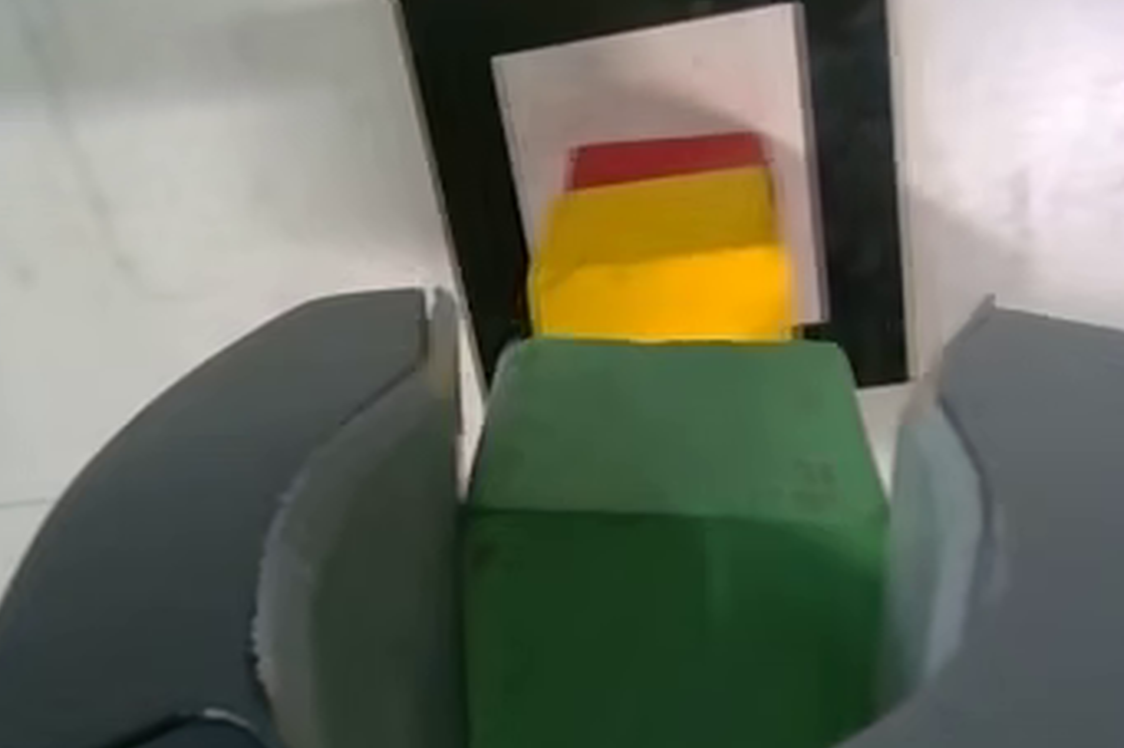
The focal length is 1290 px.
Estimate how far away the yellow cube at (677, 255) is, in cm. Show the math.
Real size ≈ 4.2 cm
Opposite edges: (534, 259), (781, 253)
Size in pixels = sqrt((781 - 534)^2 + (259 - 253)^2) = 247 px
Distance = focal length * real size / size in pixels = 1290 * 4.2 / 247 = 21.9 cm
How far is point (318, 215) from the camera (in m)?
0.29
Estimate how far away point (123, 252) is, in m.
0.30
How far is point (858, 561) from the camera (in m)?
0.11
